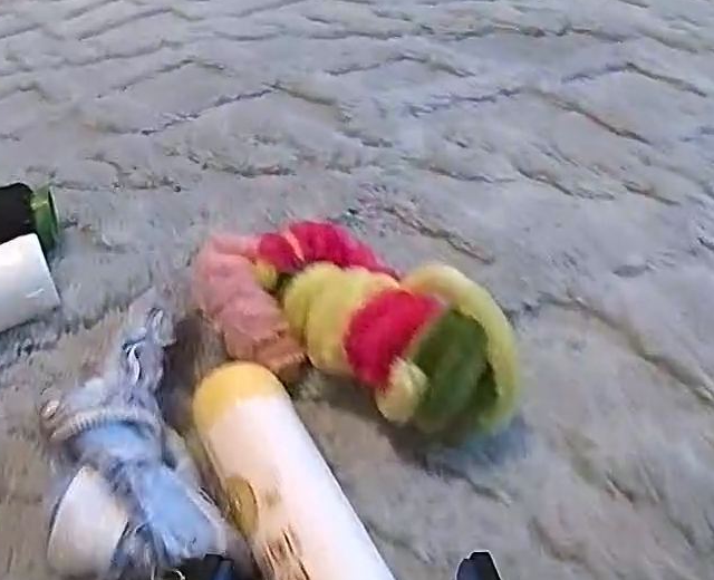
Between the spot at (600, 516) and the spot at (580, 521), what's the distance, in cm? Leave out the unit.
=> 0.4
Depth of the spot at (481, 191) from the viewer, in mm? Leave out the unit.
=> 206
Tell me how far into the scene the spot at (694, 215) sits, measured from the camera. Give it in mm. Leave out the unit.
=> 195
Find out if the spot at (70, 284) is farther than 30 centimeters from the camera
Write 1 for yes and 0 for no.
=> 0
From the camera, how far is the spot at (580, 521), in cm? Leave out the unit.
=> 12.2
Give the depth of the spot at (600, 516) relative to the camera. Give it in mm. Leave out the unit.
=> 122
